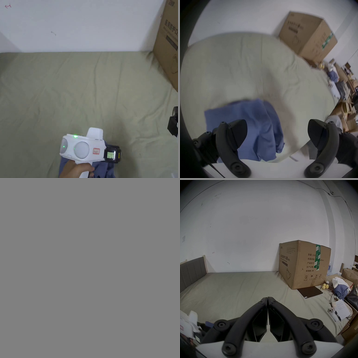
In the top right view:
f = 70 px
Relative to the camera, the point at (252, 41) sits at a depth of 46.3 centimeters.
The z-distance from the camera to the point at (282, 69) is 36.0 centimeters.
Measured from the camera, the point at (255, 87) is 25.4 centimeters away.
